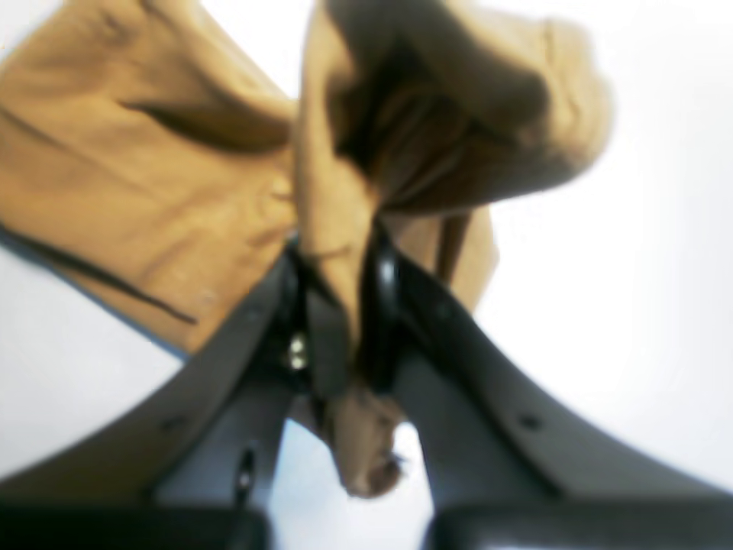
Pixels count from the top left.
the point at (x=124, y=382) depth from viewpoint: 20 centimetres
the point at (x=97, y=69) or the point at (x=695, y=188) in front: the point at (x=97, y=69)
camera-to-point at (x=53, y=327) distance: 19 centimetres
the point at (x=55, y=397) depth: 19 centimetres
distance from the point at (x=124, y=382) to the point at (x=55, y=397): 3 centimetres
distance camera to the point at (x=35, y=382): 19 centimetres
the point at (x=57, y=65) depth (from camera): 17 centimetres
